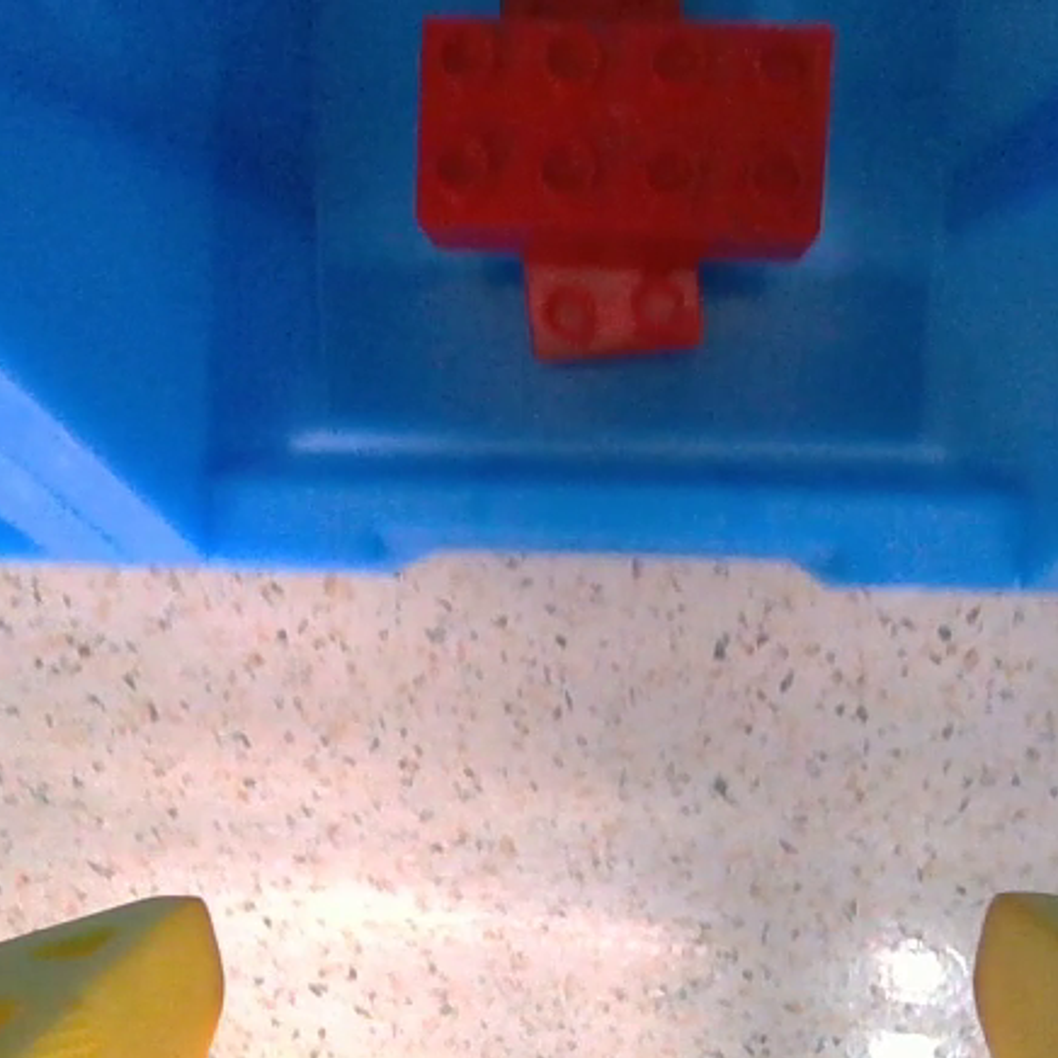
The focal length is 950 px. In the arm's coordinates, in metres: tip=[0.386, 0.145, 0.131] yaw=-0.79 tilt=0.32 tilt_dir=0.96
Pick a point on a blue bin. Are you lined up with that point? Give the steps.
Blue bin: pixel (122, 277)
Going straight down, the gripper lands at: (623, 671)
Error right in the image ≈ -0.066 m
Error up in the image ≈ 0.073 m
Image right, in the arm's axes = (cos(yaw), sin(yaw)) = (cos(-0.79), sin(-0.79)) = (0.704, -0.710)
Image up, in the arm's axes = (-sin(yaw), cos(yaw)) = (0.710, 0.704)
Move = error right * image right + error up * image up = -0.066 * (0.704, -0.710) + 0.073 * (0.710, 0.704) = (0.005, 0.098) m
Goal = tip + move = (0.386, 0.145) + (0.005, 0.098) = (0.391, 0.243) m
Length of the move = sqrt(0.005^2 + 0.098^2) = 0.098 m
Lined up (within 0.02 m)? 0.098 >= 0.02, so no
